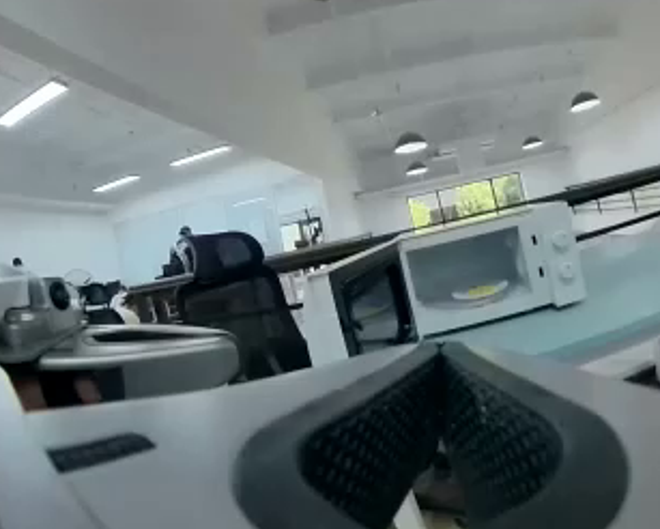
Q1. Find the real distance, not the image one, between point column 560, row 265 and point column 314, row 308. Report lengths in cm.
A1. 56

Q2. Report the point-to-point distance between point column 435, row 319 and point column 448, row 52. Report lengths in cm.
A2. 466

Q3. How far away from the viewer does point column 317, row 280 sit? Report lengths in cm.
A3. 45

